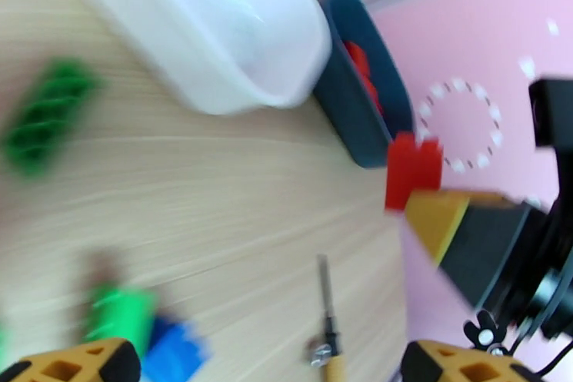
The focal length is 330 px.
> Find the white bin at column 234, row 34 in the image. Is the red lego at column 414, row 164 to the right or left of it?
Right.
> To reach the white bin at column 234, row 34, which is stationary, would the red lego at column 414, row 164 move closer to the camera or farther from the camera?
Farther.
> To bring the red lego at column 414, row 164 over to the white bin at column 234, row 34, does the robot need to move it down or up in the image?
Up.
